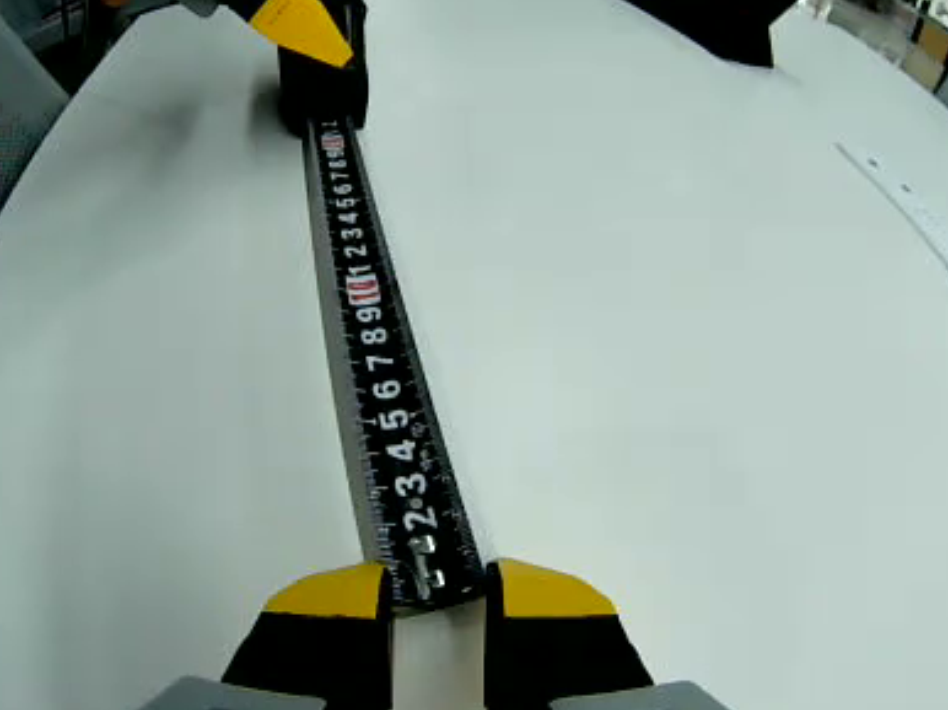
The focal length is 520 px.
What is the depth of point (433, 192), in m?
0.23
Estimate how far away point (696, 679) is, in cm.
10.4
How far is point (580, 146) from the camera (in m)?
0.26
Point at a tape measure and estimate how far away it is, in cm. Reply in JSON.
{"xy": [411, 497], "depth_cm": 12.2}
